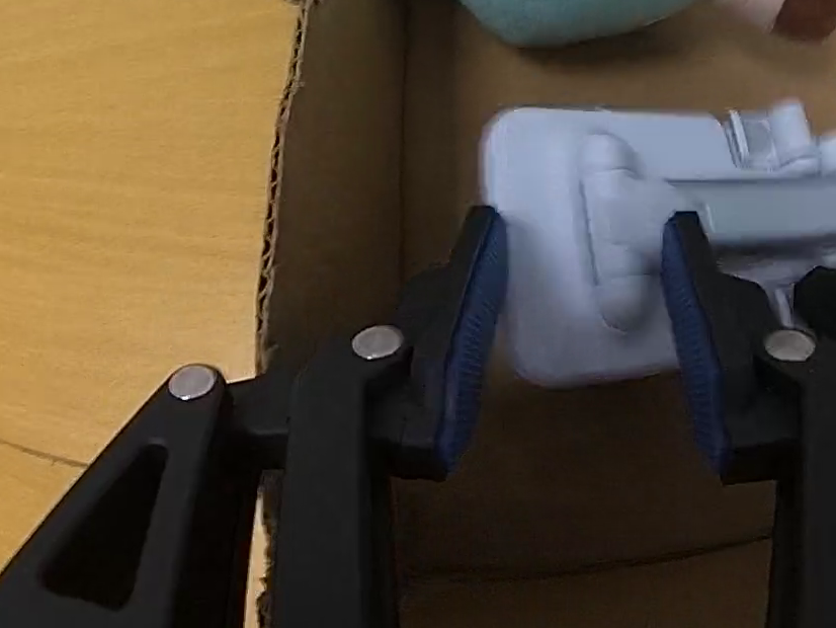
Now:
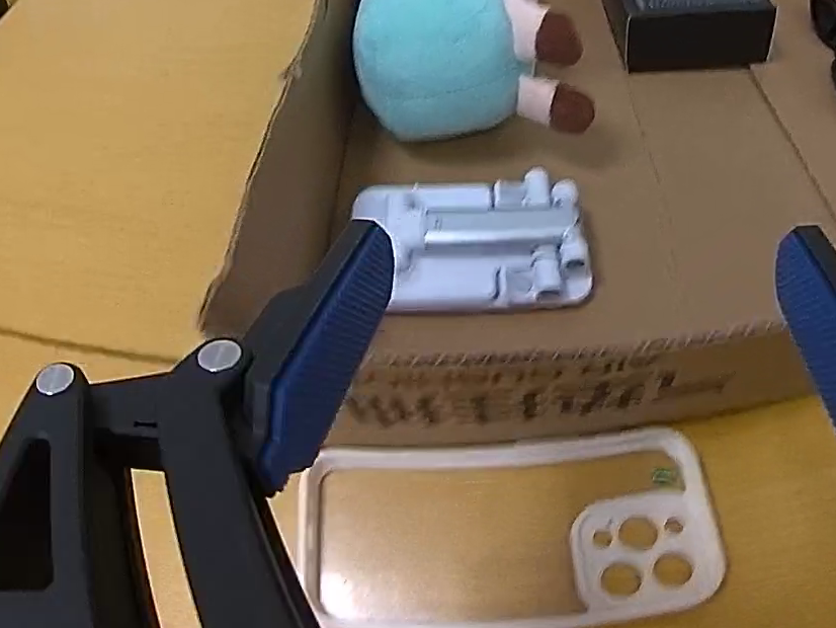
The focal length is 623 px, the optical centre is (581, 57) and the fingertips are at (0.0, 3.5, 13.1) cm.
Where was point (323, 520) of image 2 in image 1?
out of view
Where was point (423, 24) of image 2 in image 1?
out of view
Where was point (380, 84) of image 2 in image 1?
out of view
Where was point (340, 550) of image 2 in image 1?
out of view
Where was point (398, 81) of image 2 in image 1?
out of view
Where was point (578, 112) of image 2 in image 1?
[827, 14]
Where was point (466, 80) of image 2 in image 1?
out of view
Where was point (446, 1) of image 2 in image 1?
out of view
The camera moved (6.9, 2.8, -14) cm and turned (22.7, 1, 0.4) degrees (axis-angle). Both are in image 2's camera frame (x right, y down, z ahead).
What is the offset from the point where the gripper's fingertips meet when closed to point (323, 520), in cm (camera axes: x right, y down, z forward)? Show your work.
In image 1: out of view, so can't triangulate
Depth by eye ≈ 16.6 cm
Right of the camera ≈ -9.4 cm
Down from the camera ≈ 16.9 cm
From the fingertips = (right, down, depth) - fingertips = (-9.4, 16.9, 16.6) - (0.0, 3.5, 13.1) = (-9.4, 13.4, 3.5) cm
Between the fingers? no
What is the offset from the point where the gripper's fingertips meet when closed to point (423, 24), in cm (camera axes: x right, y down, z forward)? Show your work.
In image 1: out of view, so can't triangulate
Depth by eye ≈ 28.3 cm
Right of the camera ≈ -7.4 cm
Down from the camera ≈ -1.5 cm
From the fingertips = (right, down, depth) - fingertips = (-7.4, -1.5, 28.3) - (0.0, 3.5, 13.1) = (-7.4, -5.0, 15.2) cm
Between the fingers? no
